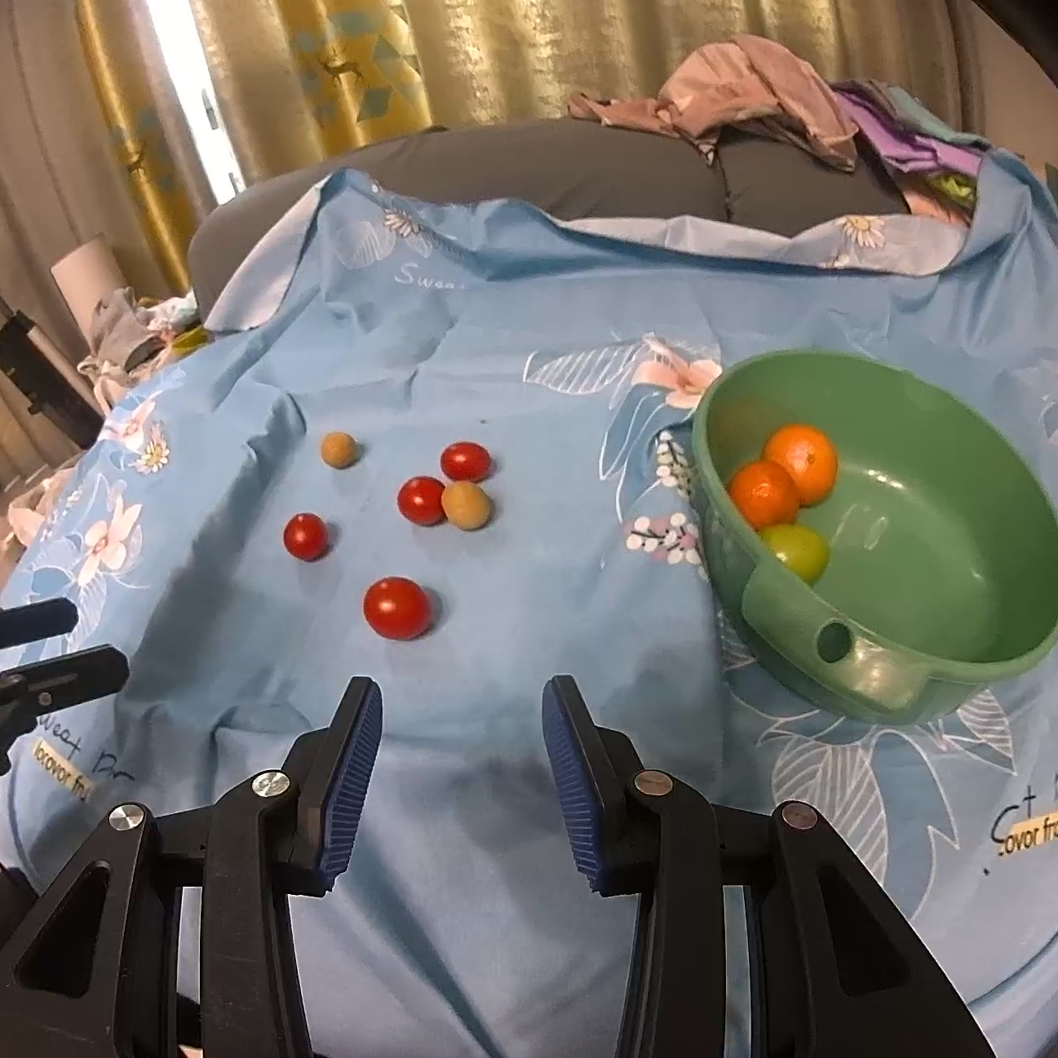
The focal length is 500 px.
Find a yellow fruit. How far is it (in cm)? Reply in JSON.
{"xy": [467, 506], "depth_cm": 26.7}
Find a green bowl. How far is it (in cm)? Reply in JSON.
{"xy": [897, 617], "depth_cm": 18.2}
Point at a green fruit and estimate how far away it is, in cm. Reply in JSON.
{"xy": [793, 542], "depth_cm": 19.6}
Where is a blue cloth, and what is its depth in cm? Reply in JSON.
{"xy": [412, 329], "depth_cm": 40.9}
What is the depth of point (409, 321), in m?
0.418
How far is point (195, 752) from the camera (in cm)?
18.6
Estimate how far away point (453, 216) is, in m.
0.473
